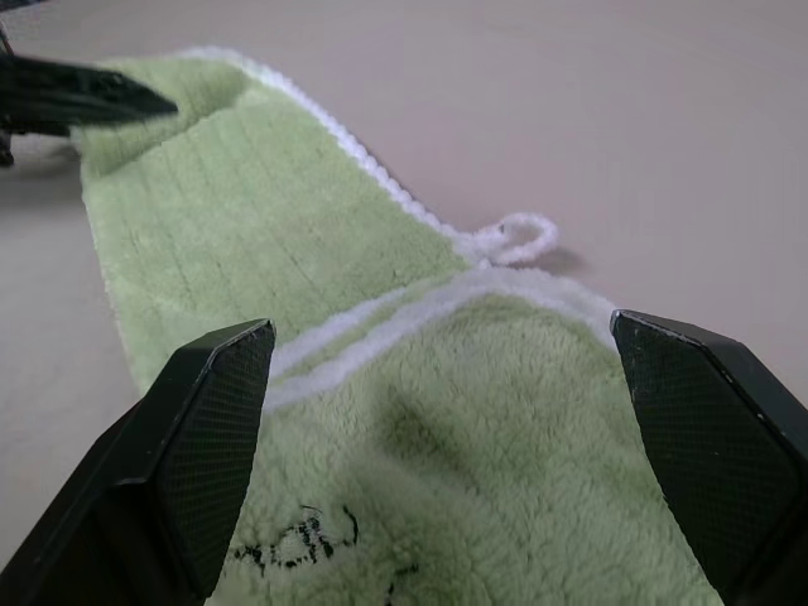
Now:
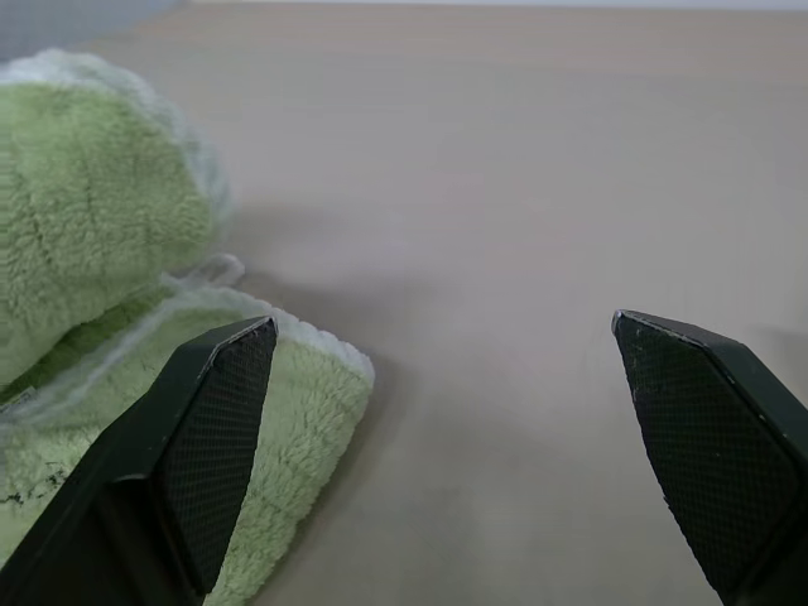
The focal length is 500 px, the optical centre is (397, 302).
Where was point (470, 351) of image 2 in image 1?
out of view
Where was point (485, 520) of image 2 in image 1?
out of view
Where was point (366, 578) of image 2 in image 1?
out of view
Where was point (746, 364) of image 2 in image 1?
on the gripper
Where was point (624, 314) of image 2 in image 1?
on the gripper
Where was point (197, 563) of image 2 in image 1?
on the gripper
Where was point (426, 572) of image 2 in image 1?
out of view
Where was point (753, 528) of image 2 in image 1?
on the gripper
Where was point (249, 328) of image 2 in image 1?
on the gripper
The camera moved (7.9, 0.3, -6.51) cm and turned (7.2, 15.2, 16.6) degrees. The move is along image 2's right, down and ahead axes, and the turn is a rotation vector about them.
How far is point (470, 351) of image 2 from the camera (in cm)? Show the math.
Match in image 1: out of view, so can't triangulate
Depth by eye ≈ 19.5 cm
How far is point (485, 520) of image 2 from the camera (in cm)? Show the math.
Match in image 1: out of view, so can't triangulate
Depth by eye ≈ 14.9 cm
